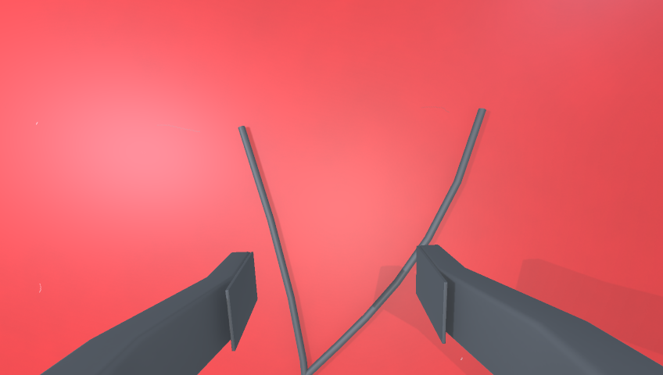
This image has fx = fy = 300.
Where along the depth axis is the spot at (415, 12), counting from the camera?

20.6 cm

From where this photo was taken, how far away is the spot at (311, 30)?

21.1 cm

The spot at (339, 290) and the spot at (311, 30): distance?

18.0 cm

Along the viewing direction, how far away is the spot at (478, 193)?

20.0 cm

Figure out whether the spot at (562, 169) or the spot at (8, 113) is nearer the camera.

the spot at (562, 169)

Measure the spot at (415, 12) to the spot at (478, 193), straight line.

12.9 cm

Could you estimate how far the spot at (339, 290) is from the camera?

20.6 cm

